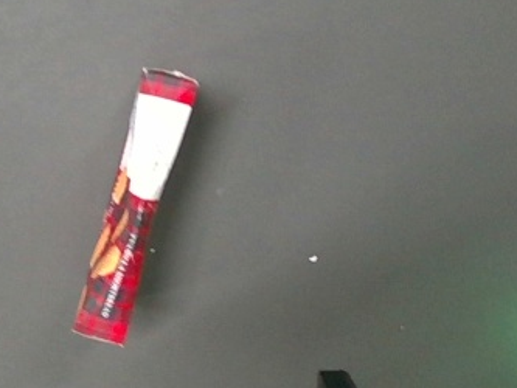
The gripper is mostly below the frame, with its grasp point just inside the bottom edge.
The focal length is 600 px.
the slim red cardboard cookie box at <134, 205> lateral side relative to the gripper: Left.
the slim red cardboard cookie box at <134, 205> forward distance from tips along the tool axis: 28.1 centimeters.
